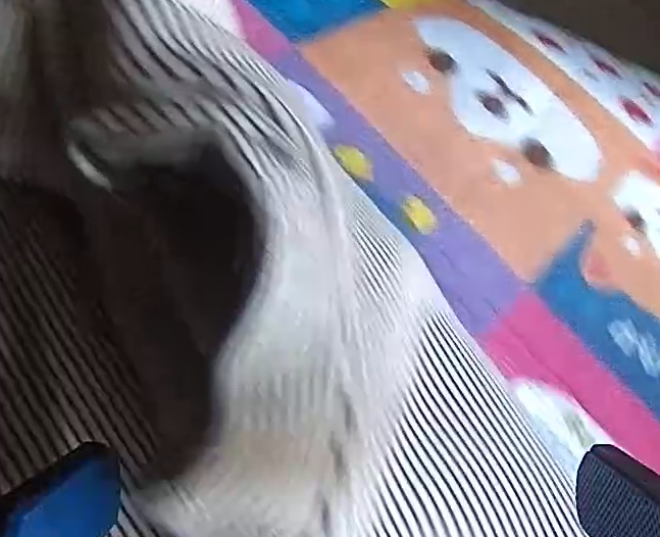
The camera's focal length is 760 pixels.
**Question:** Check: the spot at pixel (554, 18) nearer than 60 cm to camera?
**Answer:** no

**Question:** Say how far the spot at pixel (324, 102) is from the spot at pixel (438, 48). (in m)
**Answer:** My estimate is 0.119 m.

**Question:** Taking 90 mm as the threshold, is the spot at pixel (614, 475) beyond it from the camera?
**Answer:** yes

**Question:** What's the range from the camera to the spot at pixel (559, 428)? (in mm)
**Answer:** It's 349 mm away.

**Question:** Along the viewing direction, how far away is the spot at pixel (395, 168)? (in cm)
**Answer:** Somewhere near 41.5 cm.

